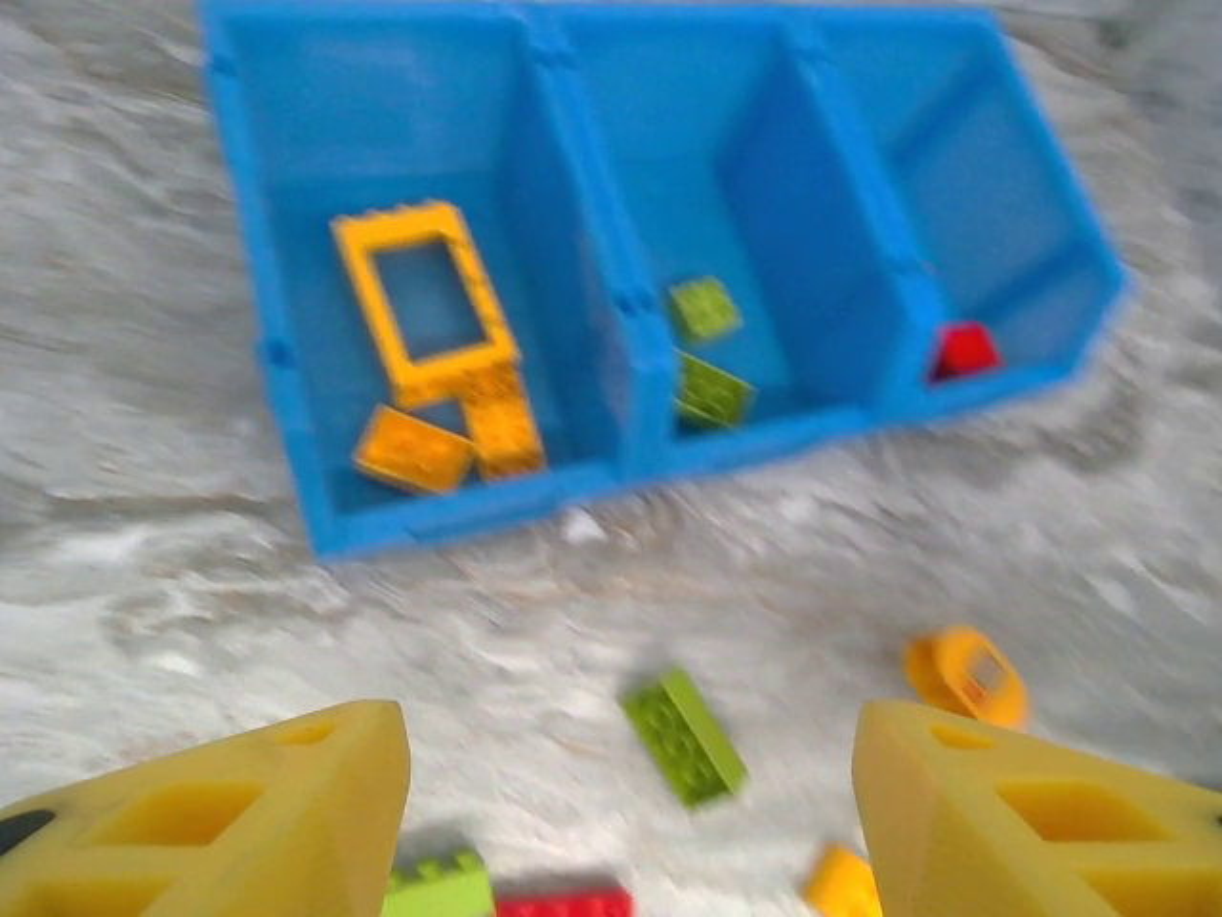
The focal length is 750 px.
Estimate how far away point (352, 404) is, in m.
0.39
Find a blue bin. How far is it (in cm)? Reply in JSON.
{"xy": [860, 167], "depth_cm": 39.3}
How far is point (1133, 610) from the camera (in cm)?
49.4
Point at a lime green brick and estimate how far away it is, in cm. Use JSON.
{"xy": [690, 746], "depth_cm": 35.9}
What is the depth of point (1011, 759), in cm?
7.2
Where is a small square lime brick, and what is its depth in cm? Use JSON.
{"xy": [707, 314], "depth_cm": 44.4}
